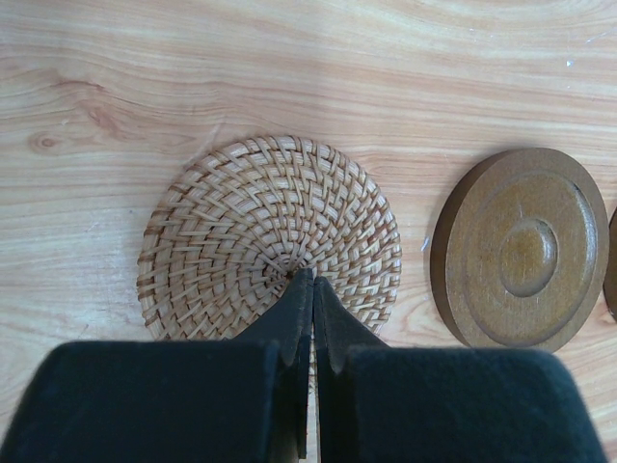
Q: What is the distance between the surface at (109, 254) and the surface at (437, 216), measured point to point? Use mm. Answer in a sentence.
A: The vector from the surface at (109, 254) to the surface at (437, 216) has a length of 139 mm.
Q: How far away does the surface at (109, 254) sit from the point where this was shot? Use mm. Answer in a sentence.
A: Along the camera's viewing axis, the surface at (109, 254) is 133 mm out.
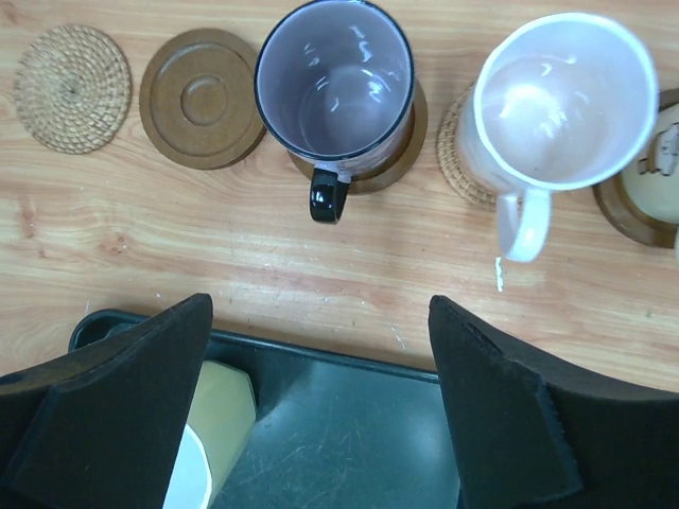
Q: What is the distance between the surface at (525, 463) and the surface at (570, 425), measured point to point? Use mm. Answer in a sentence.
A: The vector from the surface at (525, 463) to the surface at (570, 425) has a length of 20 mm.
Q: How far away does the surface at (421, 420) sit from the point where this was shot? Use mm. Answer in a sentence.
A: Along the camera's viewing axis, the surface at (421, 420) is 319 mm out.
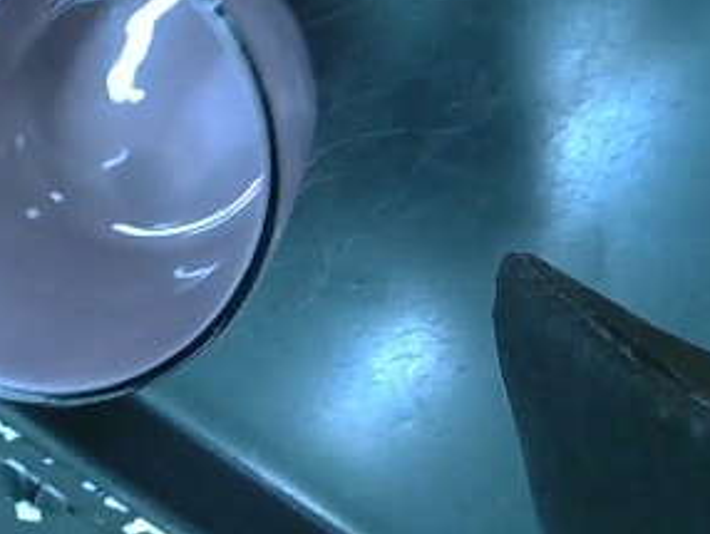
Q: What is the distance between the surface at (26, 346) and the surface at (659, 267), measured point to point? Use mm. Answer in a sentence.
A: The vector from the surface at (26, 346) to the surface at (659, 267) has a length of 152 mm.
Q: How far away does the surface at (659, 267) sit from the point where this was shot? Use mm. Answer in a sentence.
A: Along the camera's viewing axis, the surface at (659, 267) is 247 mm out.
